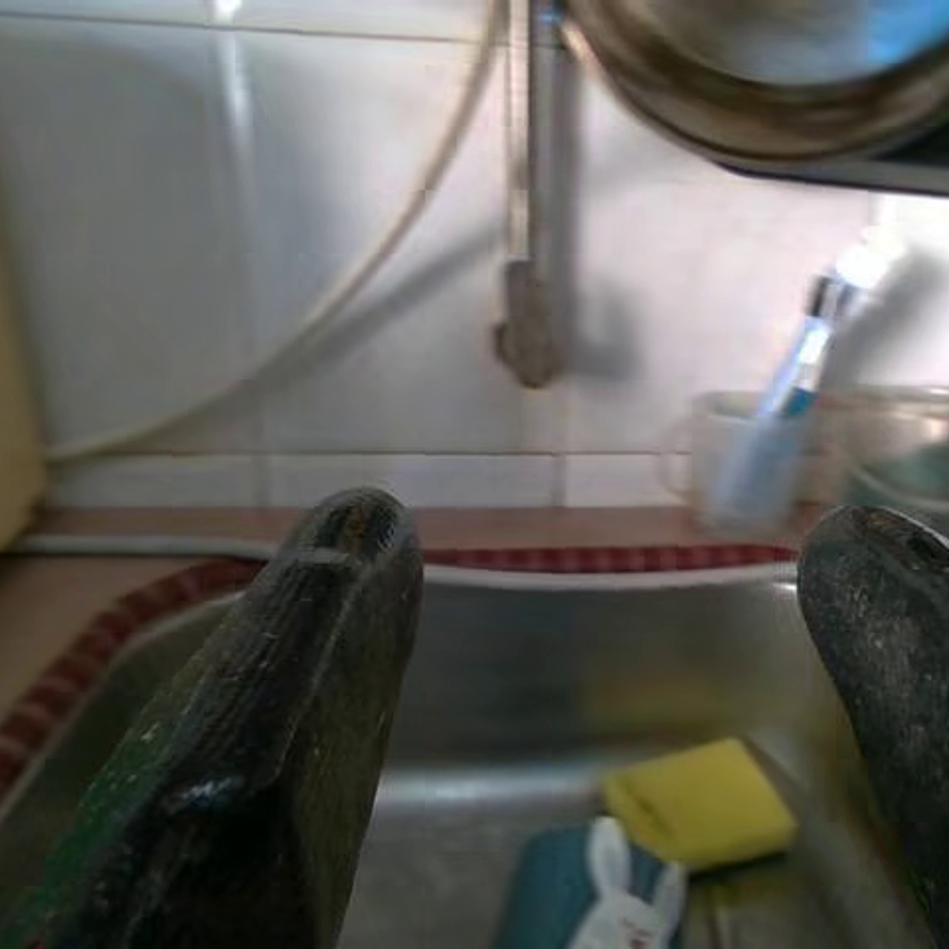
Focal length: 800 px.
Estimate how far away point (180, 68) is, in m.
0.416
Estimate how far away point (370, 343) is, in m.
0.470
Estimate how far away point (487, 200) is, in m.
0.450
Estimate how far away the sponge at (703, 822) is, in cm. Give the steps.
Actual size: about 6.8 cm
Endpoints: (683, 749), (716, 867)
Size in pixels = sqrt((716 - 683)^2 + (867 - 749)^2) = 123 px
Depth = focal length * actual size / size in pixels = 800 * 6.8 / 123 = 44.2 cm
